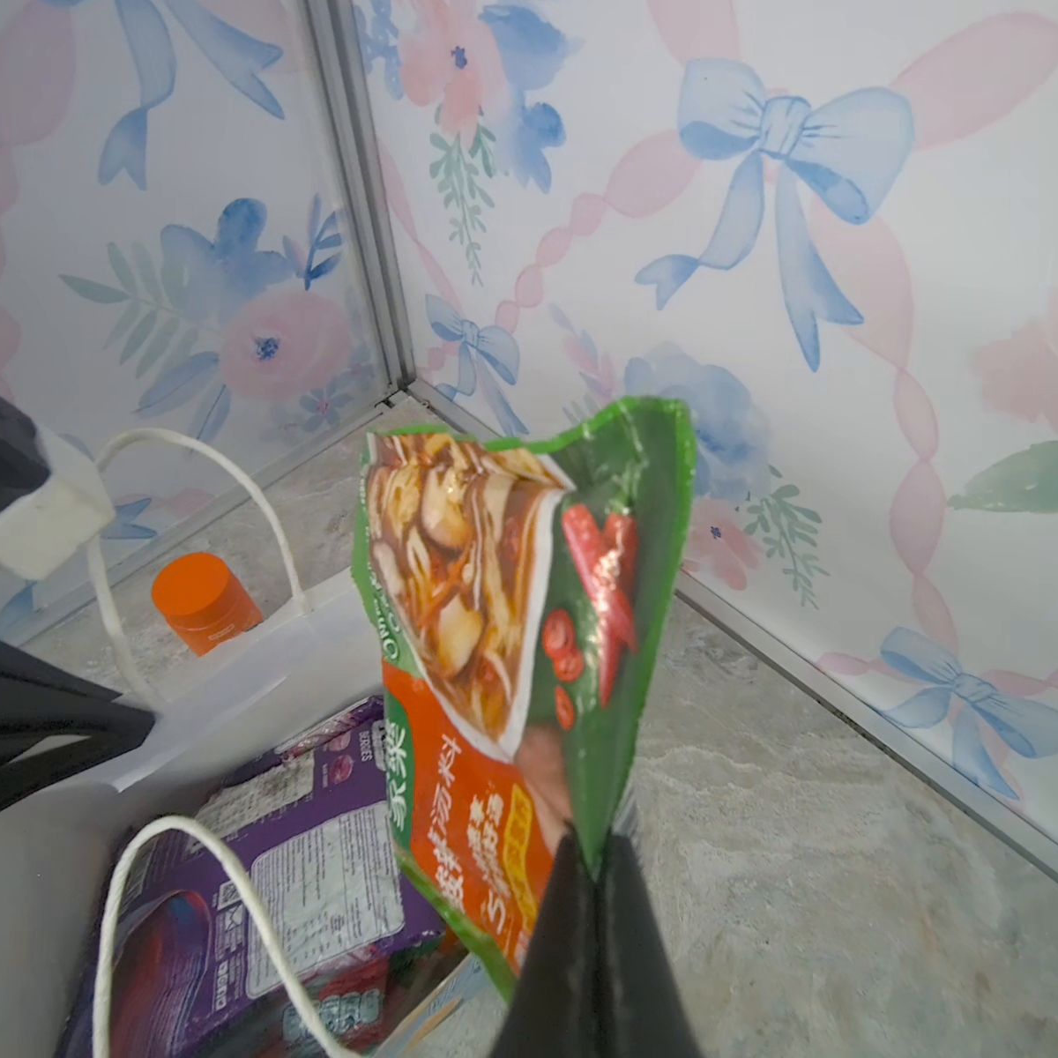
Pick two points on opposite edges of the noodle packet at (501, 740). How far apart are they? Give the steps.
True size ≈ 9.6 cm
Edge pixels: (480, 959), (531, 443)
Size in the image = sqrt((531 - 480)^2 + (959 - 443)^2) = 519 px
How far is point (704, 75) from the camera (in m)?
0.358
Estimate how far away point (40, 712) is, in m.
0.203
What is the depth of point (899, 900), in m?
0.453
